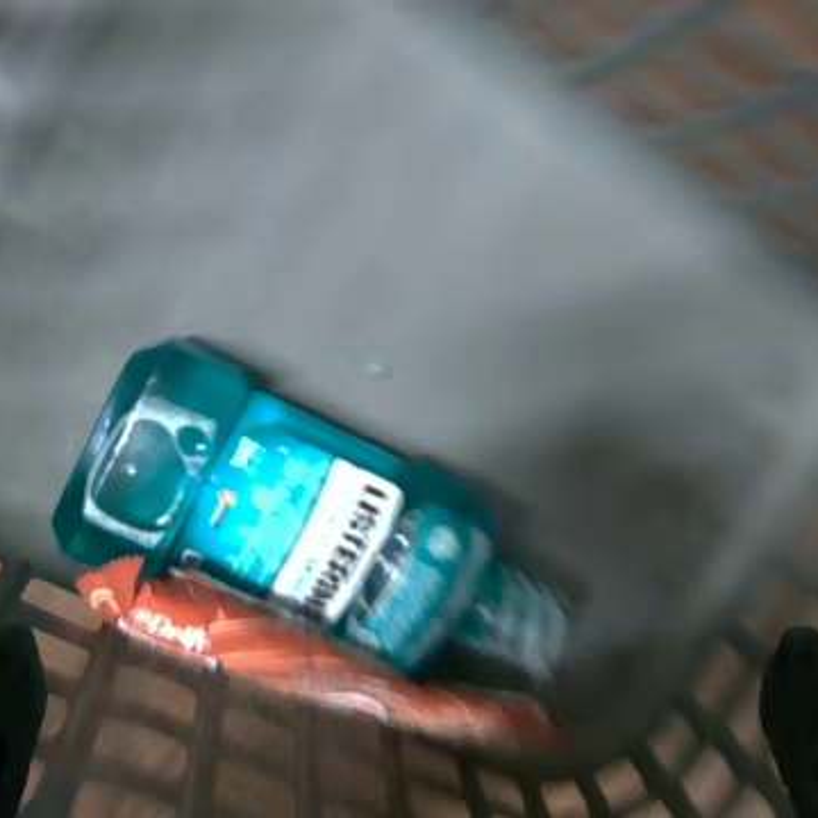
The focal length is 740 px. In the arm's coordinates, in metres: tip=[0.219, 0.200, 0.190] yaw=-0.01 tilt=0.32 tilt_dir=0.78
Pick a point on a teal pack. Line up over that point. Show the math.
Teal pack: pixel (228, 487)
Going straight down, the gripper lands at: (283, 404)
Offset right in the picture: about -0.019 m
Offset up in the picture: about -0.022 m
Picture right, in the arm's axes = (cos(yaw), sin(yaw)) = (cos(-0.01), sin(-0.01)) = (1.000, -0.010)
Picture up, in the arm's axes = (-sin(yaw), cos(yaw)) = (0.010, 1.000)
Move = offset right * picture right + offset up * picture up = -0.019 * (1.000, -0.010) + (-0.022) * (0.010, 1.000) = (-0.019, -0.022) m
Target = tip + move = (0.219, 0.200) + (-0.019, -0.022) = (0.200, 0.178) m
Length of the move = sqrt((-0.019)^2 + (-0.022)^2) = 0.029 m
Lined up before moving (within 0.02 m)? 0.029 >= 0.02, so no
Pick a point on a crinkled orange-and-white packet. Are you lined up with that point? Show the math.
Crinkled orange-and-white packet: pixel (173, 612)
Going straight down, the gripper lands at: (283, 404)
Offset right in the picture: about -0.036 m
Offset up in the picture: about -0.056 m
Picture right, in the arm's axes = (cos(yaw), sin(yaw)) = (cos(-0.01), sin(-0.01)) = (1.000, -0.010)
Picture up, in the arm's axes = (-sin(yaw), cos(yaw)) = (0.010, 1.000)
Move = offset right * picture right + offset up * picture up = -0.036 * (1.000, -0.010) + (-0.056) * (0.010, 1.000) = (-0.037, -0.056) m
Target = tip + move = (0.219, 0.200) + (-0.037, -0.056) = (0.182, 0.144) m
Length of the move = sqrt((-0.037)^2 + (-0.056)^2) = 0.067 m
Lined up (within 0.02 m)? 0.067 >= 0.02, so no
